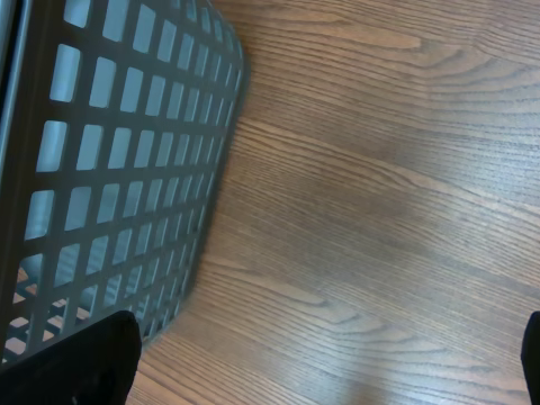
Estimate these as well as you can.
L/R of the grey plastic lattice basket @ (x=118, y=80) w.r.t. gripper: left
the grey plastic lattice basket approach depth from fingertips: 5.5 inches
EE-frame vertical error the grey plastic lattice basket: 1.8 inches up
